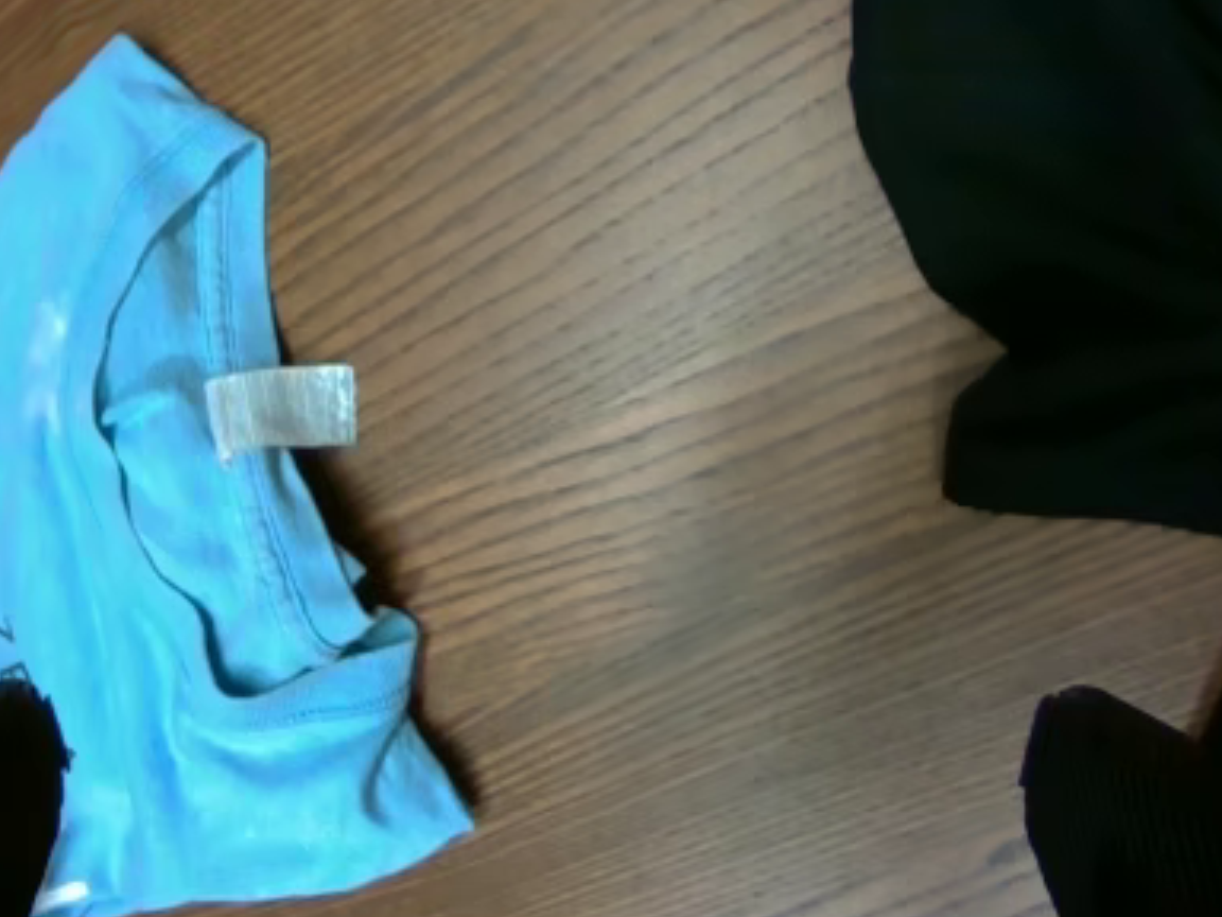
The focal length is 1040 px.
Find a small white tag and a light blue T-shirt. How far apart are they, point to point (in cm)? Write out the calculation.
Small white tag: at (284, 409), depth ~ 33.7 cm
Light blue T-shirt: at (11, 526), depth ~ 34.7 cm
Offset across the image ~ 10.4 cm
Depth offset = 34.7 - 33.7 = 1.0 cm
Total distance = sqrt(offset across the image**2 + depth offset**2) = sqrt(10.4**2 + 1.0**2) = 10.4 cm
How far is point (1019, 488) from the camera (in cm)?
28.3
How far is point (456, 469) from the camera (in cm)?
33.9
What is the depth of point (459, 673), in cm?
34.3
